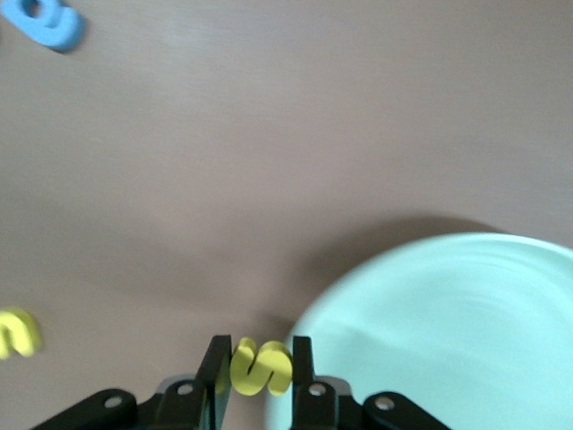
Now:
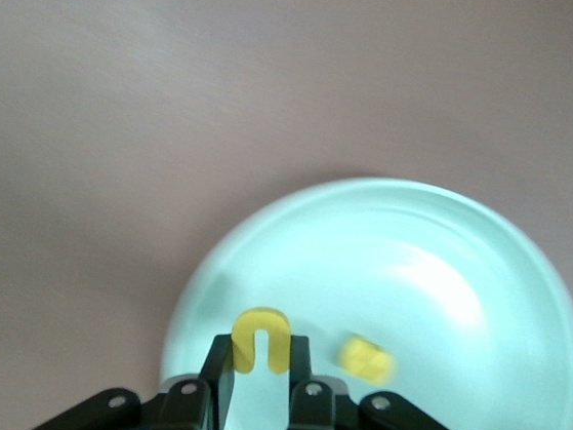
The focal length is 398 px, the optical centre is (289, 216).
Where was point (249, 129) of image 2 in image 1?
[318, 195]
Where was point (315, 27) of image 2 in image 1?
[370, 79]
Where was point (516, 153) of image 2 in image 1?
out of view
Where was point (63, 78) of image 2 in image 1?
[129, 174]
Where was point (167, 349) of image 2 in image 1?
[271, 405]
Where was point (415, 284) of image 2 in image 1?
[501, 320]
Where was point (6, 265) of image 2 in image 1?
[113, 351]
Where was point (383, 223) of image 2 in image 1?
[464, 268]
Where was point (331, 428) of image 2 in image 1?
on the gripper
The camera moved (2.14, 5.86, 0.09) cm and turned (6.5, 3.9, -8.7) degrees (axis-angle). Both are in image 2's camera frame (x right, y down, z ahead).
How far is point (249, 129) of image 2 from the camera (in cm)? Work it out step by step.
In image 1: (318, 195)
Lens distortion: small
Corrected for the turn = (318, 195) rotated by (-6.5, -3.9, 8.7) degrees = (290, 243)
Disparity in y = 243 - 129 = 114 px
Pixels from centre = 243 - 216 = 27 px
Depth = (focal length * move down - pixels from centre * move ahead) / disparity = (398 * 5.86 - 27 * 0.09) / 114 = (2332.28 - 2.43) / 114 = 2329.85 / 114 = 20.4 cm
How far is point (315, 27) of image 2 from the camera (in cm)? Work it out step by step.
In image 1: (370, 79)
Lens distortion: small
Corrected for the turn = (370, 79) rotated by (-6.5, -3.9, 8.7) degrees = (356, 140)
Disparity in y = 140 - 27 = 113 px
Pixels from centre = 140 - 216 = -76 px
Depth = (focal length * move down - pixels from centre * move ahead) / disparity = (398 * 5.86 - (-76) * 0.09) / 113 = (2332.28 - (-6.84)) / 113 = 2339.12 / 113 = 20.7 cm
